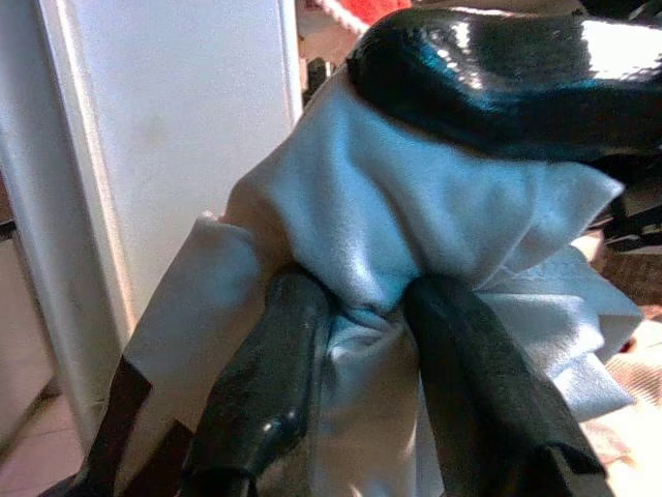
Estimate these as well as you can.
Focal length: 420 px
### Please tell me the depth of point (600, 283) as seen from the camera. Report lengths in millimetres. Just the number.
104

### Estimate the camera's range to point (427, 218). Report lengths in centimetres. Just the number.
8.3

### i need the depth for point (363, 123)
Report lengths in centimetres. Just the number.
7.8

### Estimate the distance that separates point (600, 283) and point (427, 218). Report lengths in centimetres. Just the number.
5.4

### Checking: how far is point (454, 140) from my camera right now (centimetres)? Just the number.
7.8

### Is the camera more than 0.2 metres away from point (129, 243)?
Yes

